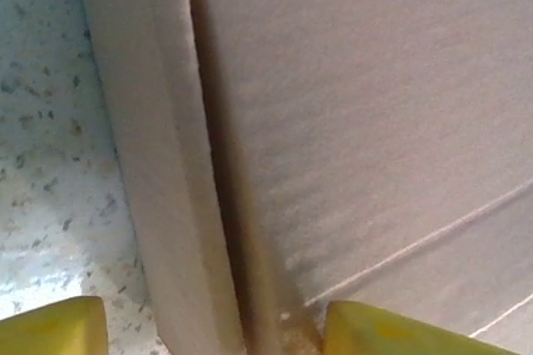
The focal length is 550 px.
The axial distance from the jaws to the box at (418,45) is 3 centimeters.
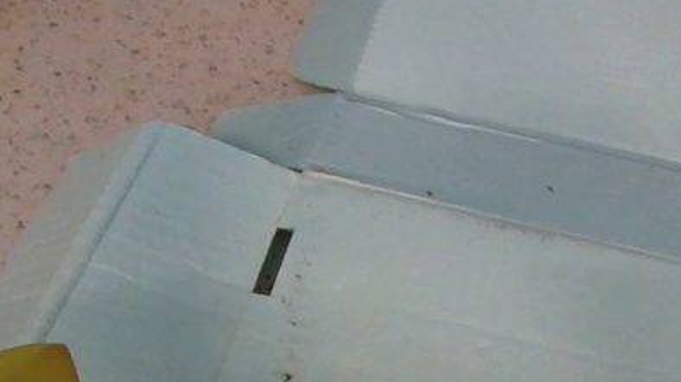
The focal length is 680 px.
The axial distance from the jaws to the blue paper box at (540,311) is 6 centimeters.
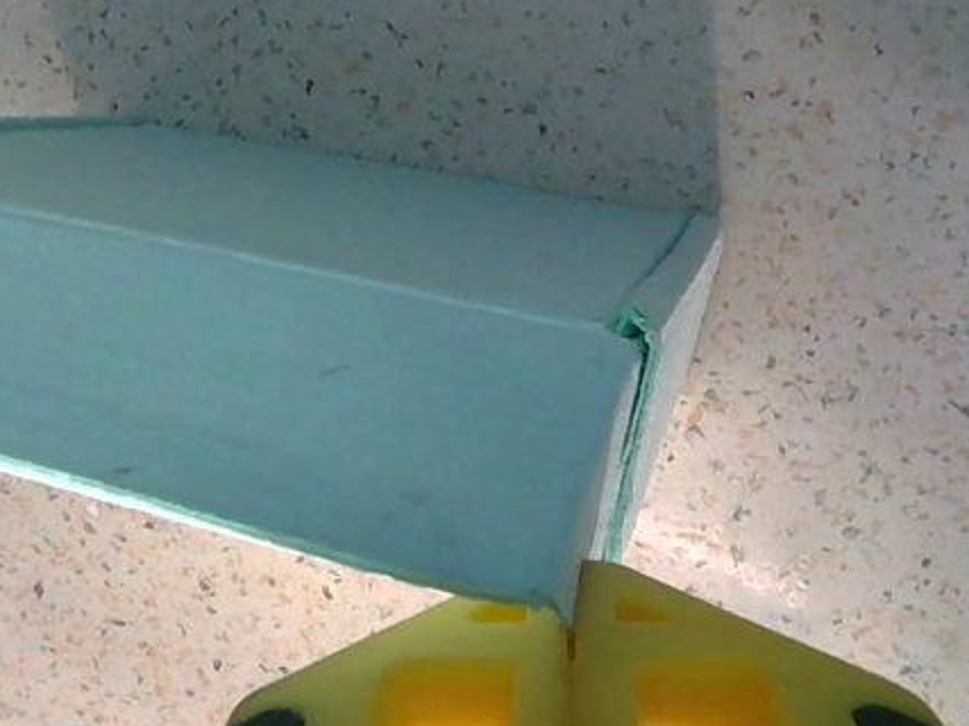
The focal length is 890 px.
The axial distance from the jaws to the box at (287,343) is 2 centimeters.
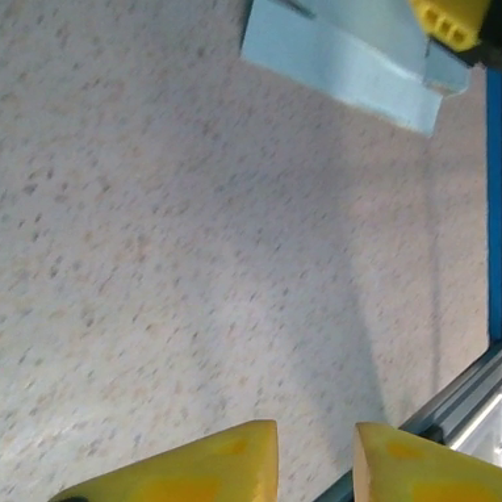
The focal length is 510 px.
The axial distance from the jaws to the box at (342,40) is 29 centimeters.
